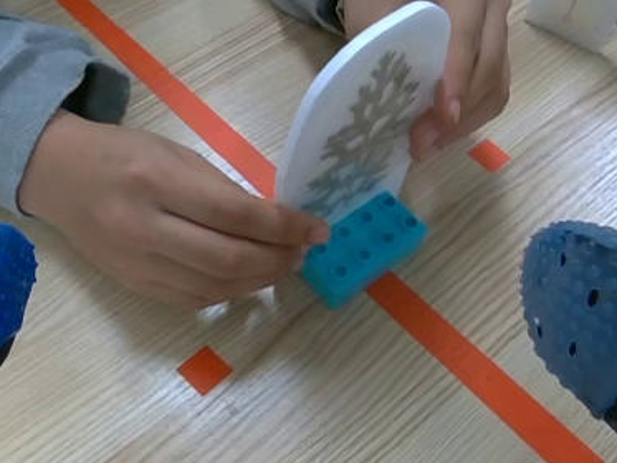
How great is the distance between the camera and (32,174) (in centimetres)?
30.8

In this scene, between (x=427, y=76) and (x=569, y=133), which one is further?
(x=569, y=133)

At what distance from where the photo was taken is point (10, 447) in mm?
288

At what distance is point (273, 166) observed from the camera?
1.282ft

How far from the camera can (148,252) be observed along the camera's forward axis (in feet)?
0.958

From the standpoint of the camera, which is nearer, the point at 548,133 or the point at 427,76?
the point at 427,76

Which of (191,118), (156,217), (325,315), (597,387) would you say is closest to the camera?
(597,387)

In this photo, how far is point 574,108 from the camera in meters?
0.433

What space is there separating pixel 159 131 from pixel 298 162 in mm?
165

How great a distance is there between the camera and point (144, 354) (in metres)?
0.318

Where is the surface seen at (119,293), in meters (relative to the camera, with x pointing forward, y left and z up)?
(0.336, 0.100, -0.033)

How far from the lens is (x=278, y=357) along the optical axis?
32.2 centimetres

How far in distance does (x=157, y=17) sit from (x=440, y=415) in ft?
1.095

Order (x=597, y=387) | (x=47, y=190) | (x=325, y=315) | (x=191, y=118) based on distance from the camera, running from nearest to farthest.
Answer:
(x=597, y=387) → (x=47, y=190) → (x=325, y=315) → (x=191, y=118)

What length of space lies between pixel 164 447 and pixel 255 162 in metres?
0.175

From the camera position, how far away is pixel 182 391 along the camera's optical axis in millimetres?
309

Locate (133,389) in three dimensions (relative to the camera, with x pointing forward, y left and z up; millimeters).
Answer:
(308, 85, -77)

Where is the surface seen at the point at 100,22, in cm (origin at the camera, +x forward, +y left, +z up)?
(45.8, 15.2, 15.3)

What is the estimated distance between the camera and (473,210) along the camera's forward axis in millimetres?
381

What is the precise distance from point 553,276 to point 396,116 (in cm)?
19.6

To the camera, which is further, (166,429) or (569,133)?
(569,133)

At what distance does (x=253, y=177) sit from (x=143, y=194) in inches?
4.30

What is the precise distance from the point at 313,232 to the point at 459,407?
0.353 ft
